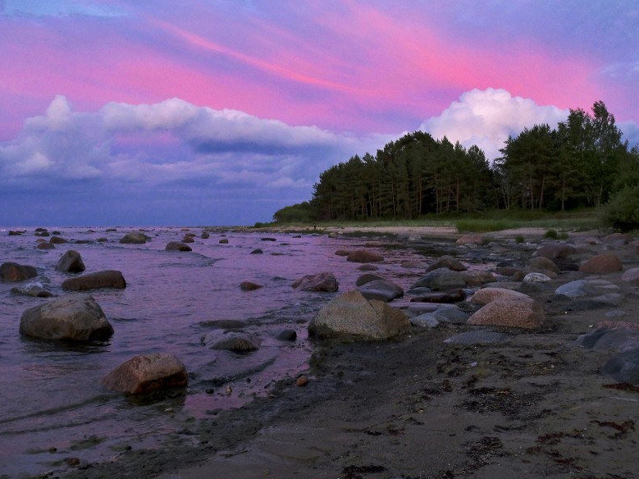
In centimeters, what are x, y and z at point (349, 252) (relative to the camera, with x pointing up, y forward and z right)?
(-63, 2566, 149)

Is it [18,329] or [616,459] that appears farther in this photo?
[18,329]

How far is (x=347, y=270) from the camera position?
19601 millimetres

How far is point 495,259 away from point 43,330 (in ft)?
59.9

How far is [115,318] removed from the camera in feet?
34.0

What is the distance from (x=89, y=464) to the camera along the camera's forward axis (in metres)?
4.10

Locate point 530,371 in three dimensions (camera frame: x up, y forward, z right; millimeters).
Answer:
(-1413, 5683, 2261)

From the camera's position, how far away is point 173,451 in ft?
14.2

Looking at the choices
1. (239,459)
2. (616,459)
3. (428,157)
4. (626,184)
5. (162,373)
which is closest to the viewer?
(616,459)

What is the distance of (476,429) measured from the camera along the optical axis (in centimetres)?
419

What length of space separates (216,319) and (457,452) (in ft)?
23.9

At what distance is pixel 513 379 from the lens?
18.0 ft

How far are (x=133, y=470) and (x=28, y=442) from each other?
1353mm

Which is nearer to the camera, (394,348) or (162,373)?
(162,373)

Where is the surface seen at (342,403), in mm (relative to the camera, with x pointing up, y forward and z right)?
(-1734, 5509, 239)

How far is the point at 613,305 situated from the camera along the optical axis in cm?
936

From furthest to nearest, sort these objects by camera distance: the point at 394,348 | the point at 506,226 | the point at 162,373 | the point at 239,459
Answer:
the point at 506,226 → the point at 394,348 → the point at 162,373 → the point at 239,459

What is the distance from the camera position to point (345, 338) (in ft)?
27.8

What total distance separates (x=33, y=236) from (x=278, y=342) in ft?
178

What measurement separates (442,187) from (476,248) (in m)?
42.7

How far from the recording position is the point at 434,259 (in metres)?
23.2

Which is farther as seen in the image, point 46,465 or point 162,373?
point 162,373

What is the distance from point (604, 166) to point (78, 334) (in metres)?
65.3
